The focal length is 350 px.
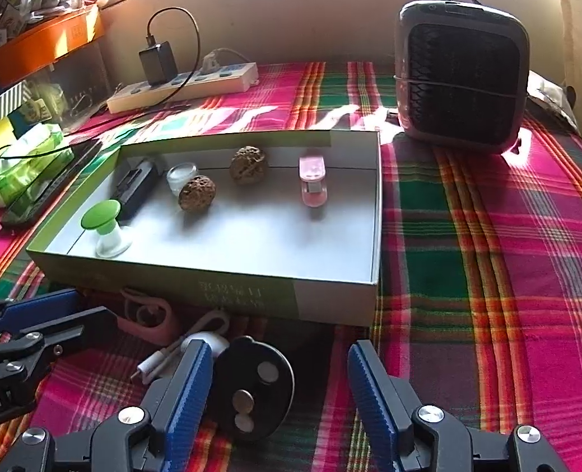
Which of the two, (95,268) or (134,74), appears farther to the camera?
(134,74)

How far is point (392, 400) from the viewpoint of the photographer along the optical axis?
0.081 meters

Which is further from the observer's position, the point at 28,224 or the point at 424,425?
the point at 28,224

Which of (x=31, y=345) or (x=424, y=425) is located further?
(x=31, y=345)

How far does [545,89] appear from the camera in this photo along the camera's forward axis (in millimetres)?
317

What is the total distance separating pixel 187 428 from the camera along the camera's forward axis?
77 millimetres

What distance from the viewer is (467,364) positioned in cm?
14.6

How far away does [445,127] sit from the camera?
0.266 m

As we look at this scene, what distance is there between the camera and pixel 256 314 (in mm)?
181

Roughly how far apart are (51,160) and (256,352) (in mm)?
419

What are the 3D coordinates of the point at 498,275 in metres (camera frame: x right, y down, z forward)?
(0.126, 0.022, 0.180)

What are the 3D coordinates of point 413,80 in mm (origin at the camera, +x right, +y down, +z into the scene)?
(102, -130, 254)

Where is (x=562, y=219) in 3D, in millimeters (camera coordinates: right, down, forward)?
(211, -17, 207)

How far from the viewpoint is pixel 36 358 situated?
0.103 meters

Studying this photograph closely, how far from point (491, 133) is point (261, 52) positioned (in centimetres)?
45.7

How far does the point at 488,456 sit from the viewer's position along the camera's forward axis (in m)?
0.060

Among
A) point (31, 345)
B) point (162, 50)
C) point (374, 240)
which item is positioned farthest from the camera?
point (162, 50)

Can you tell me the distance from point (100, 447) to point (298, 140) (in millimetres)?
244

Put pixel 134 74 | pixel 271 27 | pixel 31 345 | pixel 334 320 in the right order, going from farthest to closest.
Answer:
pixel 134 74 > pixel 271 27 > pixel 334 320 > pixel 31 345

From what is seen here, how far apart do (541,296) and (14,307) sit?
0.304 meters

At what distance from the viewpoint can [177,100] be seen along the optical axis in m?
0.473

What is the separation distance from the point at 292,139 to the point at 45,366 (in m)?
0.226
